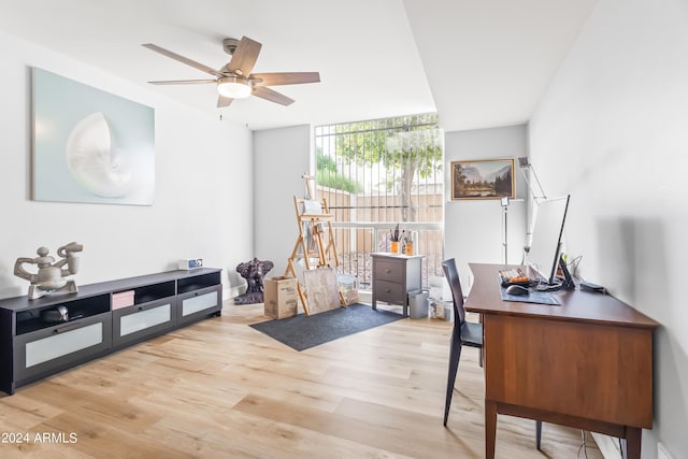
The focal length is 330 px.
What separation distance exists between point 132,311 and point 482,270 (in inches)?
122

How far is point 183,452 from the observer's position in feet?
5.58

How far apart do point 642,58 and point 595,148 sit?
0.56 metres

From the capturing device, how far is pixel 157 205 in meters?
3.79

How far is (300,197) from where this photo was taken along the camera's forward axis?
507cm

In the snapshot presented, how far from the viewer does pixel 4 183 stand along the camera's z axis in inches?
101

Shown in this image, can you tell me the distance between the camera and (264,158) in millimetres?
5293

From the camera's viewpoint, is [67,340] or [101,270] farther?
[101,270]

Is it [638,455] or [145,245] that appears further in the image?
[145,245]

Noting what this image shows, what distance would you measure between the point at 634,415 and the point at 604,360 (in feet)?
0.67

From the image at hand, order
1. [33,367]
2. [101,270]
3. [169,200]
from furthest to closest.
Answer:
[169,200] → [101,270] → [33,367]

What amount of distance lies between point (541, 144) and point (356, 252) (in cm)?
281

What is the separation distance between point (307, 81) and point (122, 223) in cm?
241

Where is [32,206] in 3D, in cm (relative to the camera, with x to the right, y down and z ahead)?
(-255, -19, 273)

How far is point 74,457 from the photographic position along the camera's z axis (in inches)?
65.5

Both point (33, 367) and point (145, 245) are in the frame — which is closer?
point (33, 367)

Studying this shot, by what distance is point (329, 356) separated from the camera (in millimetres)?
2906

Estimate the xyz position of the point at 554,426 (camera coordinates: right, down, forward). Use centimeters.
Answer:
(123, 115, 195)

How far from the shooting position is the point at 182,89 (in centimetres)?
366

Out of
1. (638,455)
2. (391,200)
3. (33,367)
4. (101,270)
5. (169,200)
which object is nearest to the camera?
(638,455)

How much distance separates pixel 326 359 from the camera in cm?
284

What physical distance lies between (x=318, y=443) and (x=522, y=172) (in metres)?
3.52

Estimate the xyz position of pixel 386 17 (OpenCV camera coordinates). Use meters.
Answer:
(0.30, -1.48, 2.34)
